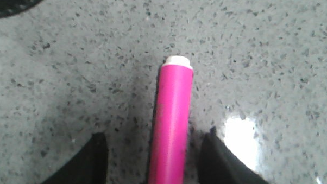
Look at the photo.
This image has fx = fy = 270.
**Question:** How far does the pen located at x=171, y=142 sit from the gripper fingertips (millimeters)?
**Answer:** approx 9 millimeters

